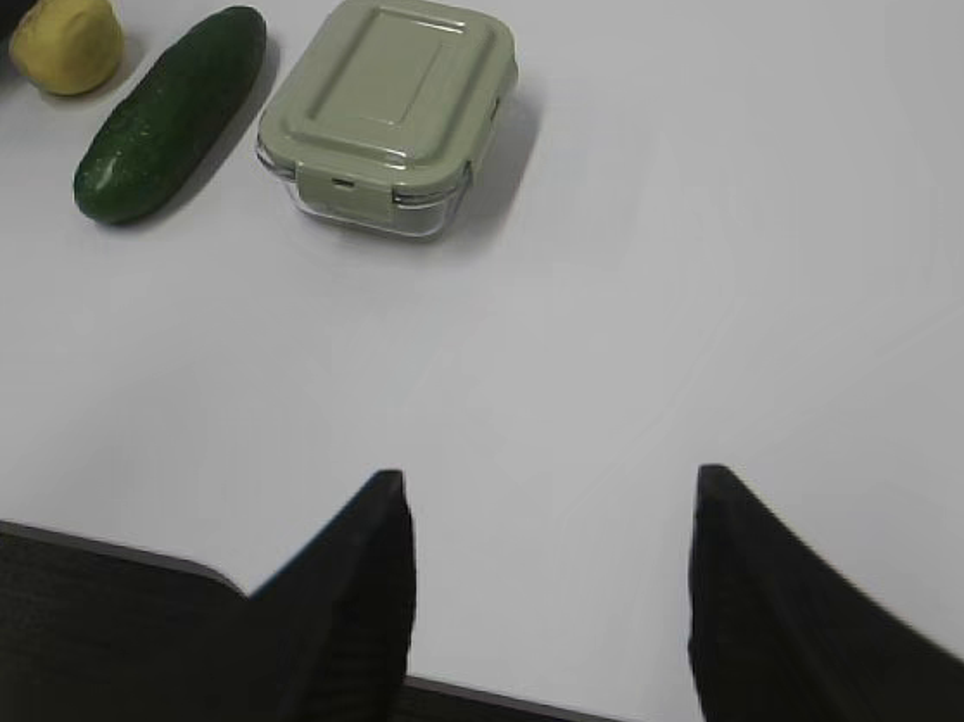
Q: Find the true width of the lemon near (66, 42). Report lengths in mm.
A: The lemon near (66, 42): about 60 mm.
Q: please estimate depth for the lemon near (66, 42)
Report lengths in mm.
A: Looks like 451 mm.
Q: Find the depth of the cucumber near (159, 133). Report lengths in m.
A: It's about 0.420 m away.
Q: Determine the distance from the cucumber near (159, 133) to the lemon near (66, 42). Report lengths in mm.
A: About 90 mm.
